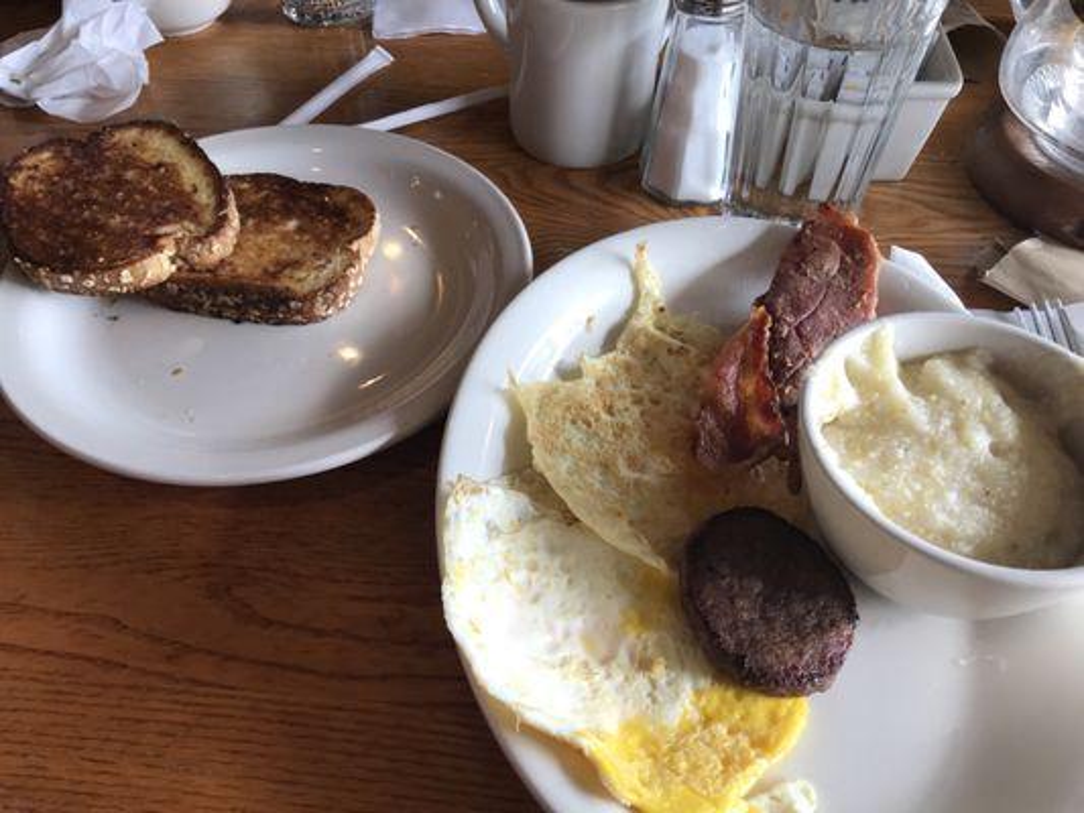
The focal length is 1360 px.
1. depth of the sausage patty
Around 444 millimetres
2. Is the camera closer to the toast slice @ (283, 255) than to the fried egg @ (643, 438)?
No
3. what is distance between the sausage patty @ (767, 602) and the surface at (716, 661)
Around 26 millimetres
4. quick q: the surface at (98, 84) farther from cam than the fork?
Yes
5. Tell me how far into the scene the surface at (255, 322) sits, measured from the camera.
Around 569 millimetres
